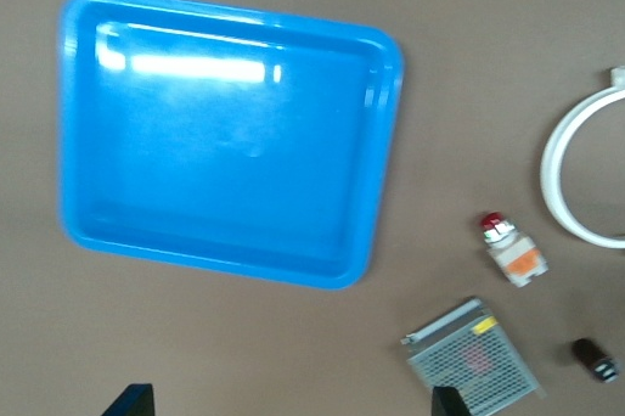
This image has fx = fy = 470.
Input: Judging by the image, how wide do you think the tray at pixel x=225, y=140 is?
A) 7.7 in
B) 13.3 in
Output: B
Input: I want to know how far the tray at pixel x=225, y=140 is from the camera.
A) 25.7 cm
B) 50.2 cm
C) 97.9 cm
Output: B
